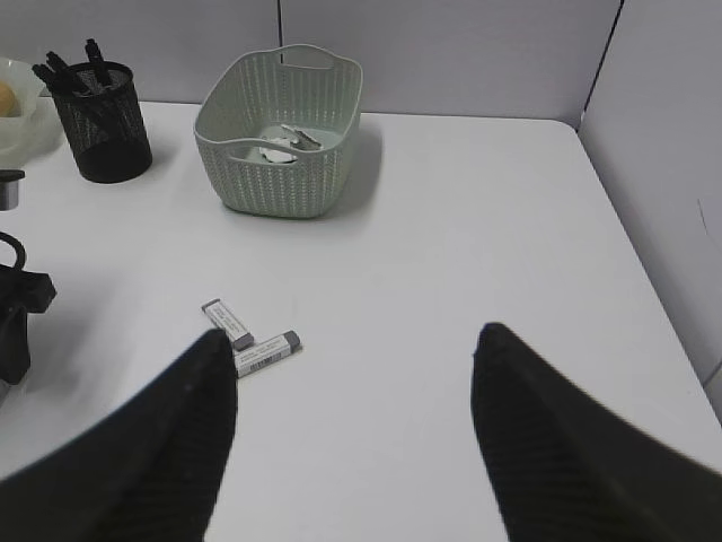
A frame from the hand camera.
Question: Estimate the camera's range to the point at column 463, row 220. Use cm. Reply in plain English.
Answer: About 57.2 cm.

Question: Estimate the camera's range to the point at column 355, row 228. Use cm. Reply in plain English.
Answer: About 55.7 cm.

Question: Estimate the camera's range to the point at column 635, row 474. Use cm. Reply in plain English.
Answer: About 6.7 cm.

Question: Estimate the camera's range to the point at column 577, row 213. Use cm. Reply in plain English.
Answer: About 58.5 cm.

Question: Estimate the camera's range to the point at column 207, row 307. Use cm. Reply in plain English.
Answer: About 46.2 cm.

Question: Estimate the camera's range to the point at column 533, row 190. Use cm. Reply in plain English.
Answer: About 61.5 cm.

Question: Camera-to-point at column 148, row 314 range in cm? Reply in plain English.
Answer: That's 46.6 cm.

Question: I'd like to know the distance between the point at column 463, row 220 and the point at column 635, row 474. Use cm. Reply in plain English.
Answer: Around 51.2 cm, point to point.

